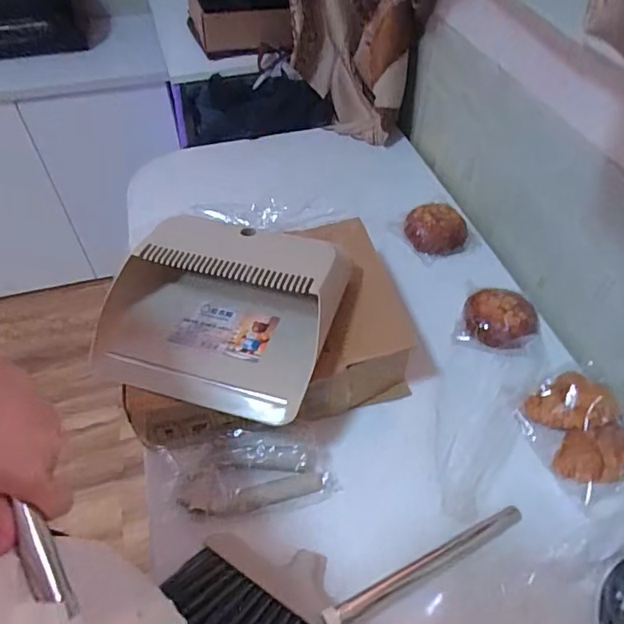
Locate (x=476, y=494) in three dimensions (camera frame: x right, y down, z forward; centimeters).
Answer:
(19.4, 21.5, 60.3)

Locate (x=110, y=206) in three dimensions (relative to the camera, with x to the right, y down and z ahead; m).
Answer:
(-0.582, -0.305, 1.478)

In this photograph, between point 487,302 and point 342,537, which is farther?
point 487,302

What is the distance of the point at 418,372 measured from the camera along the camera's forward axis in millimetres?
701

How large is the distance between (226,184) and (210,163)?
0.06 meters

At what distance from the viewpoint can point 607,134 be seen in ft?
2.03

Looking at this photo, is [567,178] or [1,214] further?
[1,214]

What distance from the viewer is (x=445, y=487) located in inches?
23.99

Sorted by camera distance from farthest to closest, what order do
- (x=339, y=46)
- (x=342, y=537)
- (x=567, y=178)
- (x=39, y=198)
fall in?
1. (x=39, y=198)
2. (x=339, y=46)
3. (x=567, y=178)
4. (x=342, y=537)

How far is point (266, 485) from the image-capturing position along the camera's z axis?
23.15 inches

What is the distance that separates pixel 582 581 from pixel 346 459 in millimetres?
273

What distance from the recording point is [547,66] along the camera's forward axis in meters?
0.71

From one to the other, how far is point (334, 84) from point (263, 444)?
3.882ft

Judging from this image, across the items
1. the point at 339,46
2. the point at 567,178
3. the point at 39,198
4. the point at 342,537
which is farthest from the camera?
the point at 39,198

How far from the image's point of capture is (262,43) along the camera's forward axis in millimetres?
1210

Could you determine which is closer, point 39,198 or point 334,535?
point 334,535

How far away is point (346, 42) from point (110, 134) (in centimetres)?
64.7

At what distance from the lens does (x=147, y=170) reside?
107.7 cm

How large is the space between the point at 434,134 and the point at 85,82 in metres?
0.86

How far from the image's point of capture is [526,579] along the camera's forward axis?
0.52 meters

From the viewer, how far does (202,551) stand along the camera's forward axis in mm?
529

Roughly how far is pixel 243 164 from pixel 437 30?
1.496 feet

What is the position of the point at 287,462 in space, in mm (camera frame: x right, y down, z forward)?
(-29, 179, 609)
